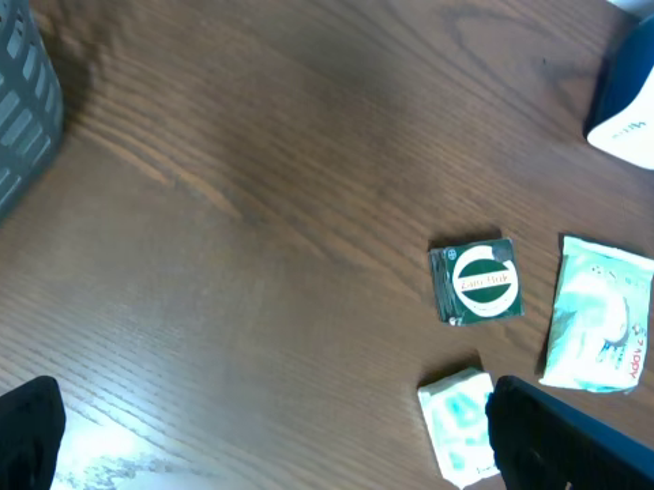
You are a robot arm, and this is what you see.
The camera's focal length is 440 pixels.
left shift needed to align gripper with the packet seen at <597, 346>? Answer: no
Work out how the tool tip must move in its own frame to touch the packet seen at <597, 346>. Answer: right by 26.1 centimetres, then down by 15.4 centimetres, then forward by 21.0 centimetres
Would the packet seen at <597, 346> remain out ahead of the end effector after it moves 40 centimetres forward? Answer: no
